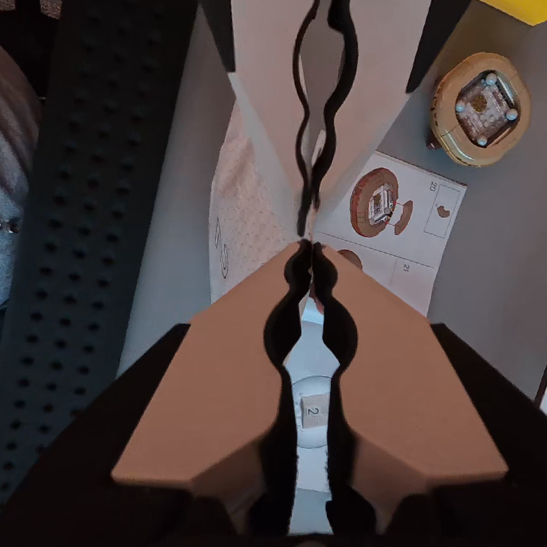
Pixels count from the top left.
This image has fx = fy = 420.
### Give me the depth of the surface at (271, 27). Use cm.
12.6 centimetres

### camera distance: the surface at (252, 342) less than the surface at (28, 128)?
Yep

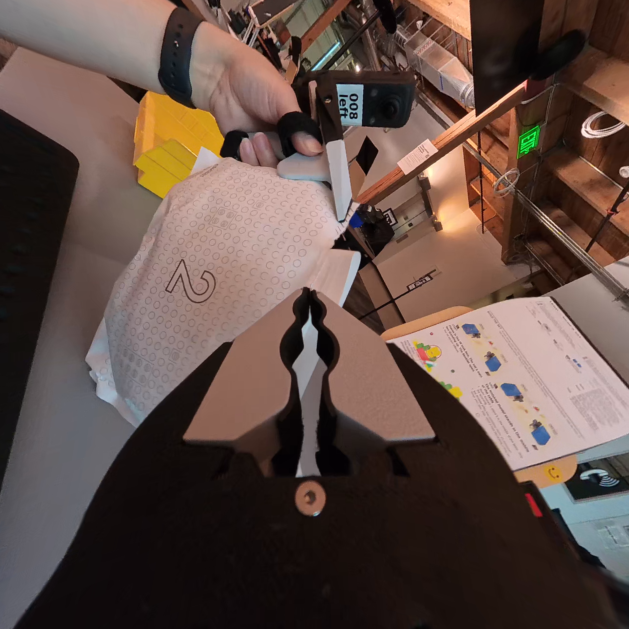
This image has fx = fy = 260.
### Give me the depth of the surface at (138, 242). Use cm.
35.0 centimetres

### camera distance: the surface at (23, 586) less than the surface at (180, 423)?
Nope

